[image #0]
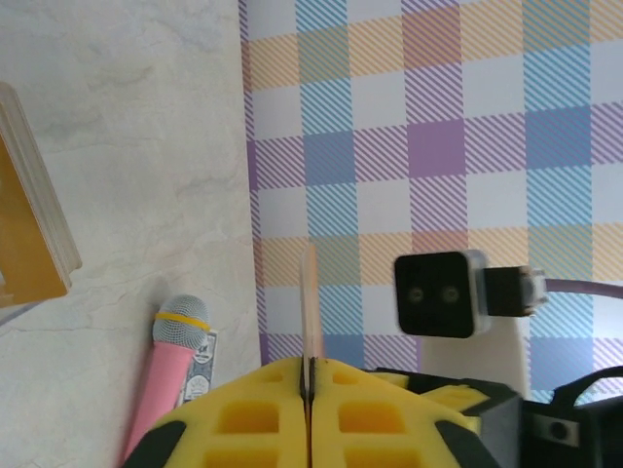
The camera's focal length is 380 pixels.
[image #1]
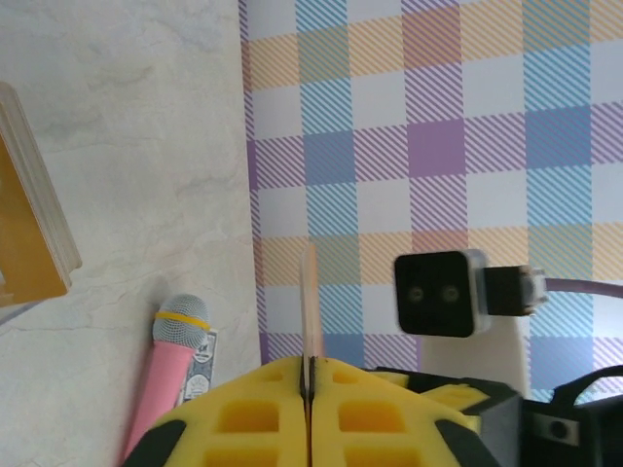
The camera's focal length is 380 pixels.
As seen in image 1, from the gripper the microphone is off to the left.
